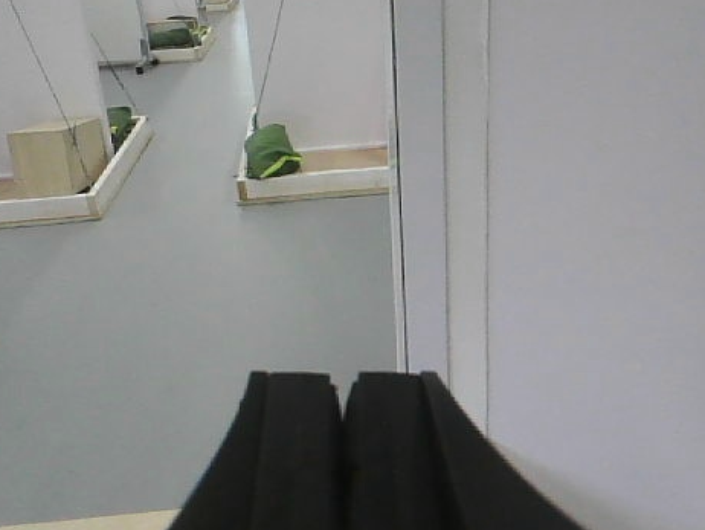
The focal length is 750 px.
[request] is pixel (281,446) further away than 20 centimetres from cam
A: Yes
B: No
[reply] B
[request] So how far away from us is pixel (365,529) in this picture?
A: 4.9 centimetres
B: 8.2 centimetres
C: 13.8 centimetres
D: 23.0 centimetres
[reply] B
[request] How far does pixel (182,342) lie from the point of view of this shot?
A: 193.3 centimetres
B: 285.3 centimetres
C: 130.9 centimetres
[reply] A
[request] Which is more close to camera, pixel (435,455) or pixel (135,458)?
A: pixel (435,455)
B: pixel (135,458)
[reply] A
[request] Estimate the camera's range to pixel (164,390).
A: 175.8 centimetres
B: 836.2 centimetres
C: 1823.3 centimetres
D: 383.4 centimetres
[reply] A
